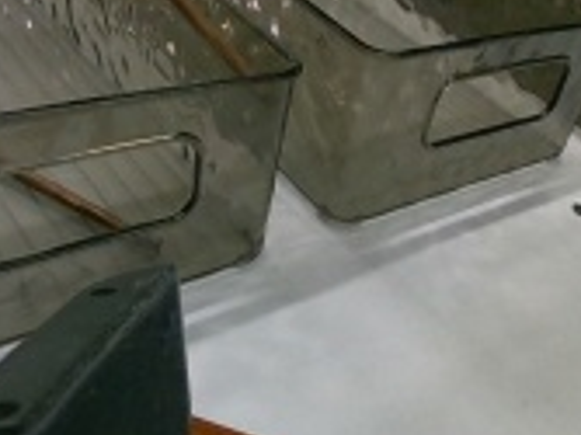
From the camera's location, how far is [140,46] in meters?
0.314

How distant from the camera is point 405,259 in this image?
29.0cm

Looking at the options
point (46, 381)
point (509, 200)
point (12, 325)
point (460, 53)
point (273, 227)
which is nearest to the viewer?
point (46, 381)

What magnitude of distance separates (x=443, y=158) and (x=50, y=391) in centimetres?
25.6

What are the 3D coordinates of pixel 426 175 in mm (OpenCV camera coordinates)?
(56, -17, 306)

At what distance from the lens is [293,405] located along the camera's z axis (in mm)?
227

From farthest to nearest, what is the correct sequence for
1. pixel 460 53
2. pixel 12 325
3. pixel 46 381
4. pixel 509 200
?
pixel 509 200 → pixel 460 53 → pixel 12 325 → pixel 46 381

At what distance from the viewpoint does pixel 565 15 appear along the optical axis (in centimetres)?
35.3

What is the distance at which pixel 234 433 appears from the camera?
204 millimetres

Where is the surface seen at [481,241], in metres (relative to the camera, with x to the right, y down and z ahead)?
(0.080, 0.010, 0.305)

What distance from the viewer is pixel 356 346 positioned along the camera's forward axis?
250mm

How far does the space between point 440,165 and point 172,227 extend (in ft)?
0.396

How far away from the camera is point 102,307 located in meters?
0.082

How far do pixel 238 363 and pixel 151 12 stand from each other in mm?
142

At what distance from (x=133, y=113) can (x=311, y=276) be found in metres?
0.097

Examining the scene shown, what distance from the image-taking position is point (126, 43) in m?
0.324

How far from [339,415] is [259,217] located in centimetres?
7.4

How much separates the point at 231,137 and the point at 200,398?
0.077 m

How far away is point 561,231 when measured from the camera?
32.0 cm

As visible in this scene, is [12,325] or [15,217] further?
[15,217]

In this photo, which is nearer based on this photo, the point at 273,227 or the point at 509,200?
the point at 273,227

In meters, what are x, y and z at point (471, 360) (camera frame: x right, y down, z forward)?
(0.062, 0.049, 0.251)

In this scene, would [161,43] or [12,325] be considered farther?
[161,43]
